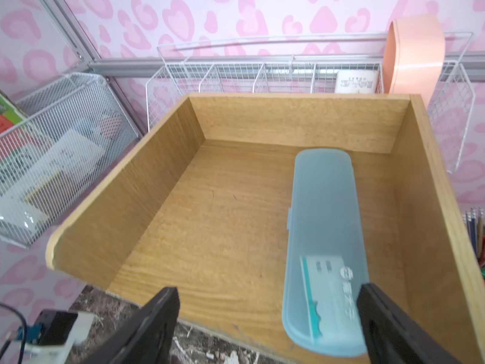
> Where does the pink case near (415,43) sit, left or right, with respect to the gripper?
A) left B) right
B
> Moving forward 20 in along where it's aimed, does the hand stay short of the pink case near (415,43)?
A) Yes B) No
B
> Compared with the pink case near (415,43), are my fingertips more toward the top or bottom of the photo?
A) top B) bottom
B
